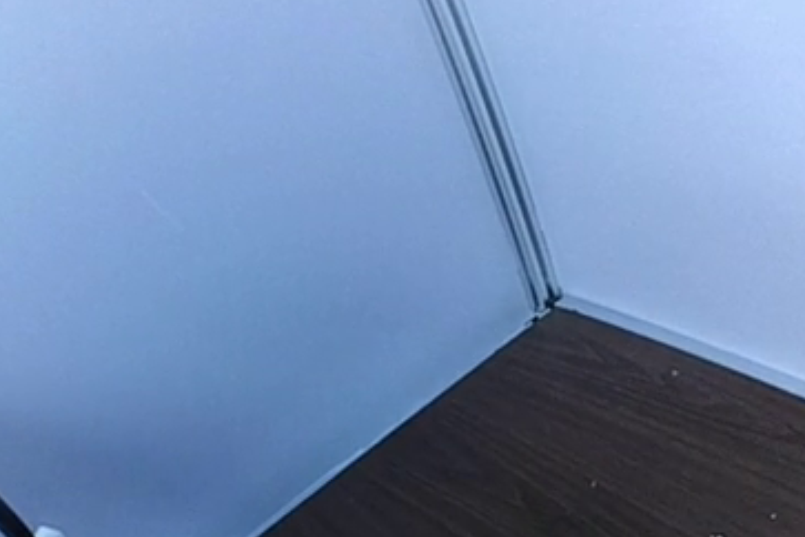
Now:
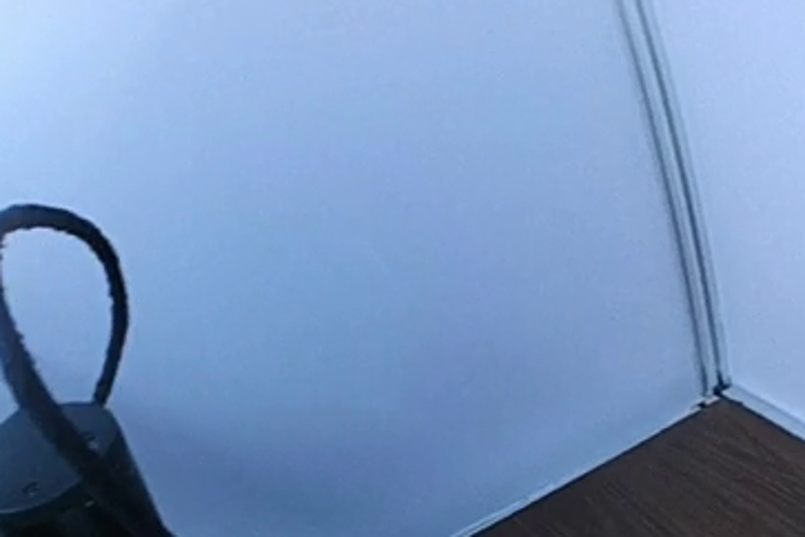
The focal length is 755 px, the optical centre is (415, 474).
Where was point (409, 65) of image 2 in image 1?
[180, 12]
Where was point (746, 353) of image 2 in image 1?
[572, 260]
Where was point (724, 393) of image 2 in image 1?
[556, 305]
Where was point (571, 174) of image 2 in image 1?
[363, 101]
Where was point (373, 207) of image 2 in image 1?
[159, 165]
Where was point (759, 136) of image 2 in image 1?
[556, 33]
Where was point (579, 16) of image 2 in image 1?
out of view
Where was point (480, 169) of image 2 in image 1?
[266, 109]
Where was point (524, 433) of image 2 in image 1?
[353, 377]
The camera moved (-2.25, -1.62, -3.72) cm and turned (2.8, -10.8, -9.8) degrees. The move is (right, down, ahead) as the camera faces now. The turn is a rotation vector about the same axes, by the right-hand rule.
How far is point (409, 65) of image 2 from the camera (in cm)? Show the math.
In image 1: (180, 12)
Lens distortion: too large to triangulate
Depth by eye: about 63.0 cm
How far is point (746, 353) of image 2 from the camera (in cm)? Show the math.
In image 1: (572, 260)
Lens distortion: too large to triangulate
Depth by eye: about 82.0 cm
